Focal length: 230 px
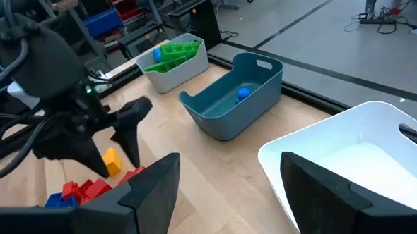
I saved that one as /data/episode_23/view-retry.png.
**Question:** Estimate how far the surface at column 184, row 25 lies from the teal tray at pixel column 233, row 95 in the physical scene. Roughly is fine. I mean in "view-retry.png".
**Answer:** Approximately 239cm

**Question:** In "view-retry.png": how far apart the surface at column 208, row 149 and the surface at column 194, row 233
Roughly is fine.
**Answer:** Approximately 16cm

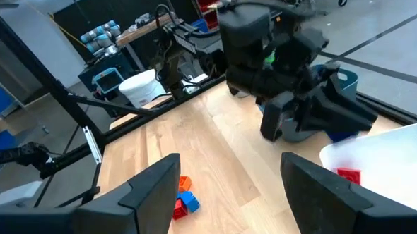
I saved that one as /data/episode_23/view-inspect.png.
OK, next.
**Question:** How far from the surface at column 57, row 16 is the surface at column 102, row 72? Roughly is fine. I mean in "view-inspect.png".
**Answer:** Approximately 246cm

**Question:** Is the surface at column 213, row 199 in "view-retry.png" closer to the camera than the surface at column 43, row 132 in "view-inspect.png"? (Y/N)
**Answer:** Y

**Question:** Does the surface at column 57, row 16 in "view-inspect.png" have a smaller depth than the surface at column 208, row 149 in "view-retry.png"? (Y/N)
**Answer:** N

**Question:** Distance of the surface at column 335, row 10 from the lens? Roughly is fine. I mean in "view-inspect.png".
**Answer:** Approximately 349cm

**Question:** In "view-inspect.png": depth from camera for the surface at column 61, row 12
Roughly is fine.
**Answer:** Approximately 404cm

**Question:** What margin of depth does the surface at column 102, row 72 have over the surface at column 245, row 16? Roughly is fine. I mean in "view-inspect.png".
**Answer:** Approximately 229cm

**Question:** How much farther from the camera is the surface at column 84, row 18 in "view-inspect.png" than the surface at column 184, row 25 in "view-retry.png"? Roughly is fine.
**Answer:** 144cm

